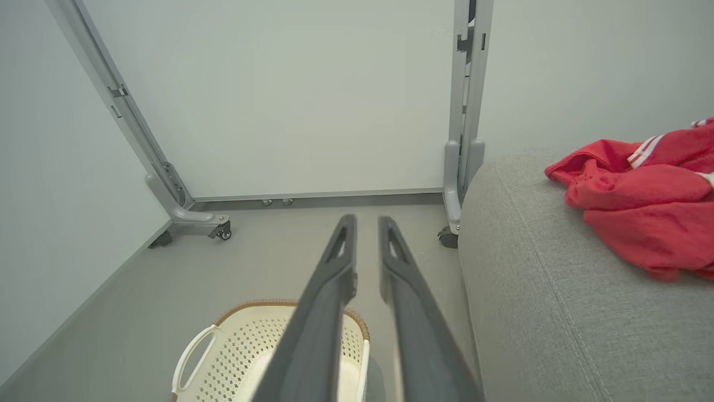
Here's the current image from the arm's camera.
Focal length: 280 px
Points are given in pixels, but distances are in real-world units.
how far apart the spot at (356,66) and the spot at (649,217)
Round it. Reply in plain English.
Somewhere around 65 cm.
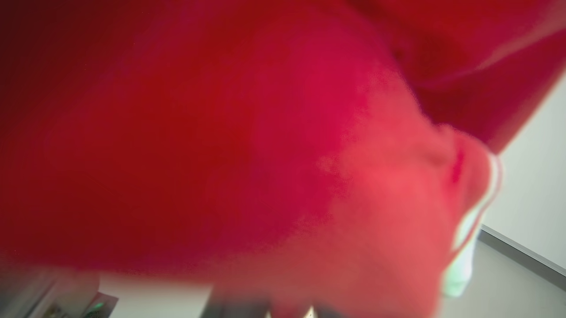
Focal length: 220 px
how far apart the spot at (512,205) and the spot at (512,187)
Round it. Reply in plain English.
Somewhere around 5 cm.
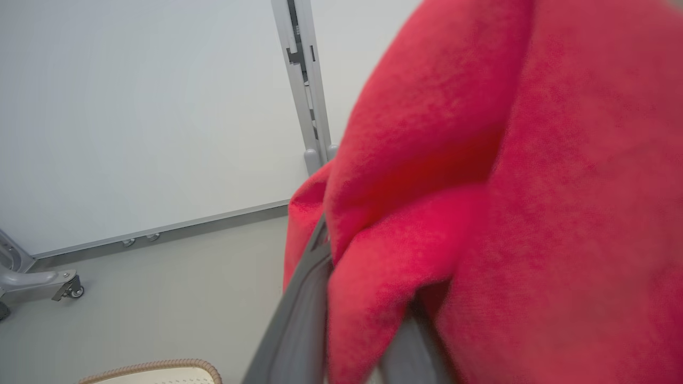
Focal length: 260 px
how far apart the spot at (196,191) and the spot at (237,32)
Round it. Reply in plain English.
Somewhere around 46 cm.
